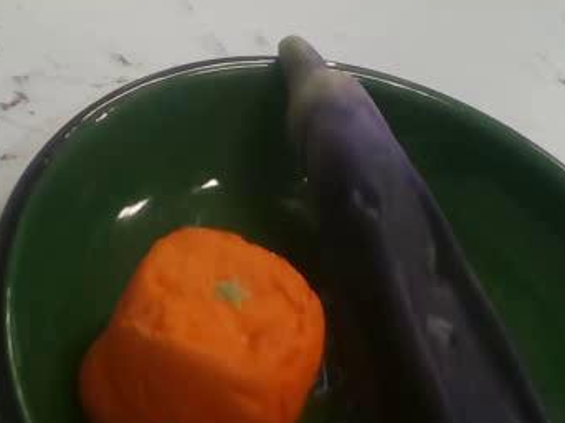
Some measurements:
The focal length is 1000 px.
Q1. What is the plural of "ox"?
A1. Oxen

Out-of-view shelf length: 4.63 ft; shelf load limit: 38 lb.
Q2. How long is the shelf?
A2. 4.63 ft

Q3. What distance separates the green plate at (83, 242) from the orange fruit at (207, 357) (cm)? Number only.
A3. 7.7

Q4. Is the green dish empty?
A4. No, it has things in it.

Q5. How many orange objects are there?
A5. Just one.

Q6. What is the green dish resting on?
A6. The green dish is on a white surface with dark flecks.

